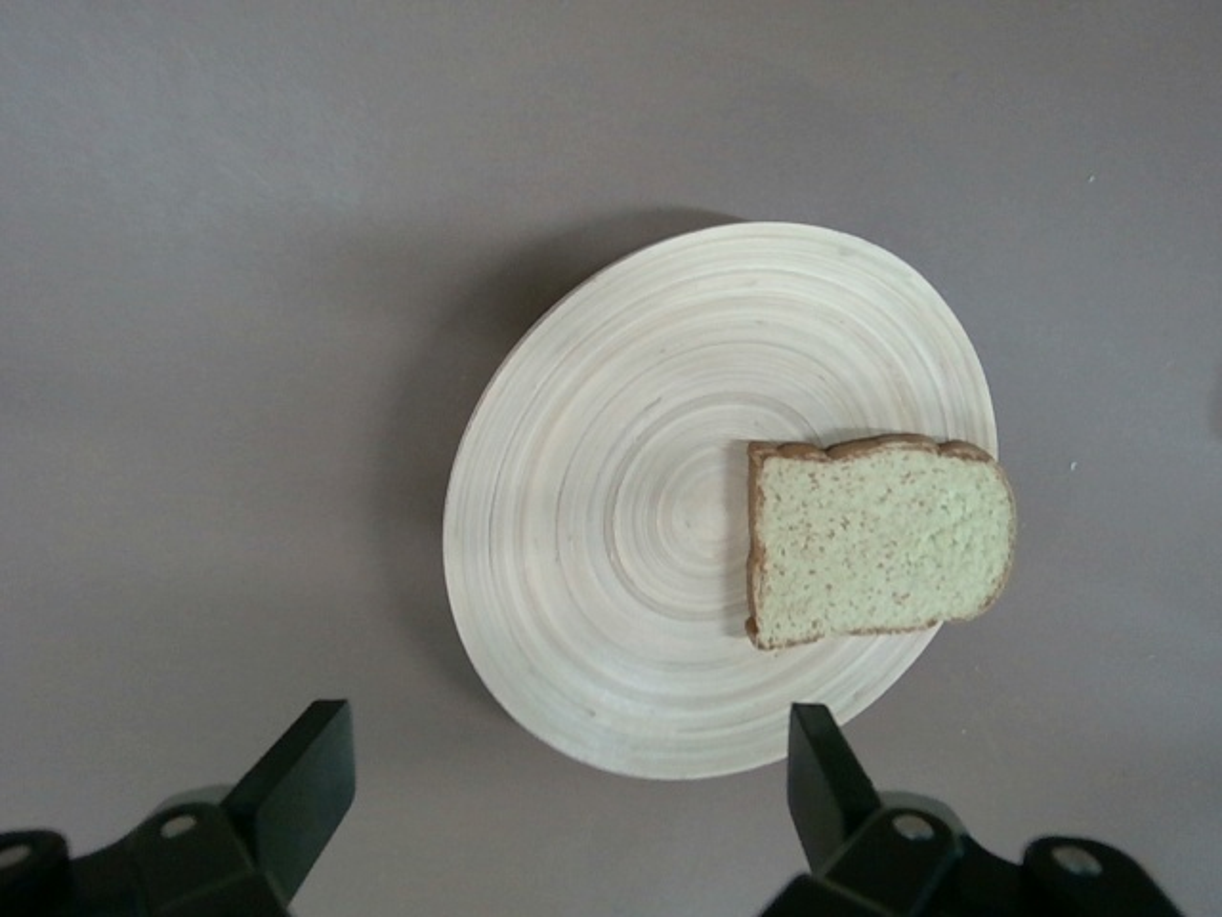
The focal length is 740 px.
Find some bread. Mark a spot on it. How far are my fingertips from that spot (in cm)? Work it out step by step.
Where the fingertips would meet: pixel (570, 746), depth ≈ 16.4 cm
Bread: pixel (884, 533), depth ≈ 40.4 cm
Ahead = object depth - fingertip depth = 40.4 - 16.4 = 24.0 cm
Right of the fingertips ≈ 15.7 cm
Down from the fingertips ≈ -2.5 cm
Distance = sqrt(ahead^2 + right^2 + down^2) = sqrt(24.0^2 + 15.7^2 + (-2.5)^2) = 28.8 cm
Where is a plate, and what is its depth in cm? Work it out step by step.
Location: (596, 497)
Opposite edges: (617, 772), (804, 226)
Apparent size = sqrt((804 - 617)^2 + (772 - 226)^2) = 577 px
True size ≈ 29.8 cm
Depth = focal length * true size / apparent size = 740 * 29.8 / 577 = 38.2 cm
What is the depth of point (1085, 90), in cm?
40.7
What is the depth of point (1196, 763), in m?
0.643
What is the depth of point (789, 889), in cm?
8.5
